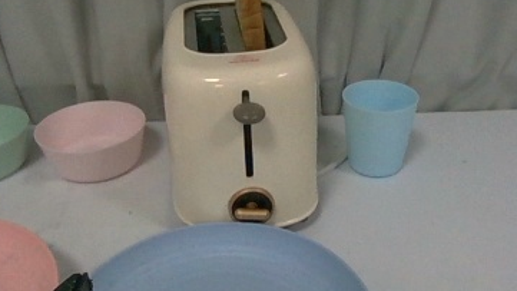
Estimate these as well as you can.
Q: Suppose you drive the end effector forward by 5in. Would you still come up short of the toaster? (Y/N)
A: Y
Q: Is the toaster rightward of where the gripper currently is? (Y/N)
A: N
